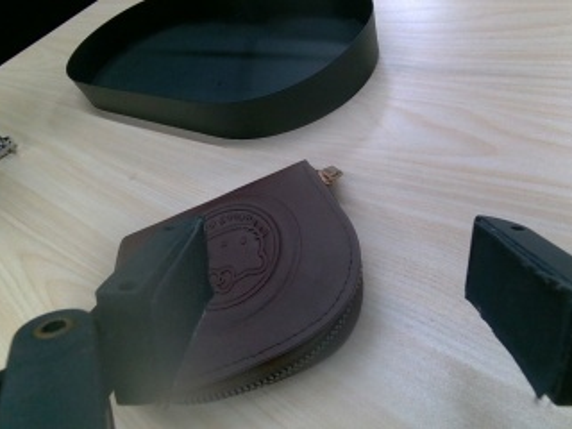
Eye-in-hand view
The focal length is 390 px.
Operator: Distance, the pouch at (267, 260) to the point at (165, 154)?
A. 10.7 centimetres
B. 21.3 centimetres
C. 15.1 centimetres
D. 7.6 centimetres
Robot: C.
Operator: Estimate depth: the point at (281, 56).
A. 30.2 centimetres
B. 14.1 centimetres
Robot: A.
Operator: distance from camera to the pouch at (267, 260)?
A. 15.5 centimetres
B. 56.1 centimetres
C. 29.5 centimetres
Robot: A.
